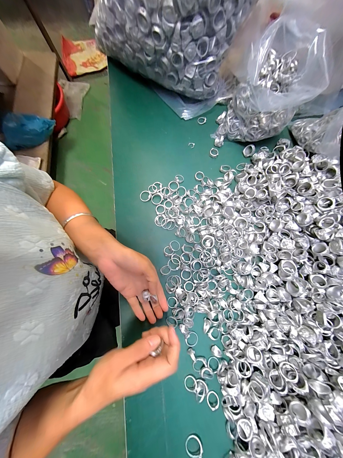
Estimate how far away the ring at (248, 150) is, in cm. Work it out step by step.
Edge pixels: (249, 144), (249, 157)
Physical span ≈ 3.2 cm
Span in pixels = 157 − 144 = 13 px
Focal length ≈ 150 px
Distance from the camera = focal length × physical span ÷ span in pixels = 150 × 3.2 ÷ 13 = 36.9 cm
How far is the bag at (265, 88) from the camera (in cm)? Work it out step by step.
Edge pixels: (307, 20), (250, 141)
Physical span ≈ 28.3 cm
Span in pixels = √((307 − 250)² + (141 − 20)²) = 134 px
Distance from the camera = focal length × physical span ÷ span in pixels = 150 × 28.3 ÷ 134 = 31.7 cm
